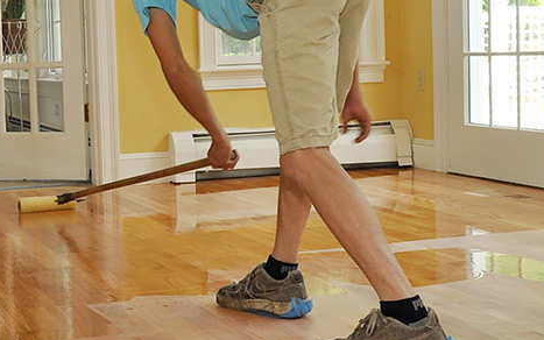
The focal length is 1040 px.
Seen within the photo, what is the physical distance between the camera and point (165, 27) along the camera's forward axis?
225 centimetres

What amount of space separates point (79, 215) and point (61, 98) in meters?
1.31

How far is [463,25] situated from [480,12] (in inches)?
5.1

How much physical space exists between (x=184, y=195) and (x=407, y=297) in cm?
298

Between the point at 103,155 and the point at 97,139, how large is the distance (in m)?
0.09

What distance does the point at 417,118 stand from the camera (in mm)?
5798

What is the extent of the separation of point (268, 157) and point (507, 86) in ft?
4.24

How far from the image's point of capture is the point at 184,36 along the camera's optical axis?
5.51 metres

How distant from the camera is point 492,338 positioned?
90.9 inches

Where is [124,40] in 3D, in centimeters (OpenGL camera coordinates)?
(-76, 67, -535)

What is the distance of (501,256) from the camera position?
3213 millimetres

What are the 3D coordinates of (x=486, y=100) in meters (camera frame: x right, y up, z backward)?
(1.06, 0.34, -5.24)

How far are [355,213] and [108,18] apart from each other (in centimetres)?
351

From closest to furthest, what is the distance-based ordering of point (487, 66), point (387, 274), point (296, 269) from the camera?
point (387, 274) < point (296, 269) < point (487, 66)

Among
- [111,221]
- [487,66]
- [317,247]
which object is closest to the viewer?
[317,247]

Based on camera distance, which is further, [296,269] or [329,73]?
[296,269]

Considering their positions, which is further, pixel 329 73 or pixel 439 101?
pixel 439 101

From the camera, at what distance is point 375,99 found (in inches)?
232

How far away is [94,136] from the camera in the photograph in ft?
17.5

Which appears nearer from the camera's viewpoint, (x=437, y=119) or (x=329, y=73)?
(x=329, y=73)

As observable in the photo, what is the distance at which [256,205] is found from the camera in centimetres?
451

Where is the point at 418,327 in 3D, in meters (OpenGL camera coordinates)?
(0.28, -0.31, -2.04)

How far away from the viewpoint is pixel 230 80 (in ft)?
18.2
